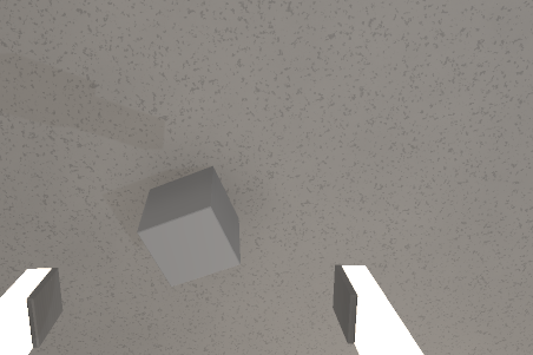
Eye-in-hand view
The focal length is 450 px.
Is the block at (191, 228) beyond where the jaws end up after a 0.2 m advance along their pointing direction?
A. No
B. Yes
A
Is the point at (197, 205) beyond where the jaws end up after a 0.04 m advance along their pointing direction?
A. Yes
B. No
A
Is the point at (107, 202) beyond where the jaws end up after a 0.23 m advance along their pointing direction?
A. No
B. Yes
A
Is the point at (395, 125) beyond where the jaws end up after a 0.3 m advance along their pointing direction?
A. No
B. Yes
A
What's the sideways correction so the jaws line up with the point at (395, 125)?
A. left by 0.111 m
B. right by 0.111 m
B
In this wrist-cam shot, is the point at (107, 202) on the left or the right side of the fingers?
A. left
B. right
A
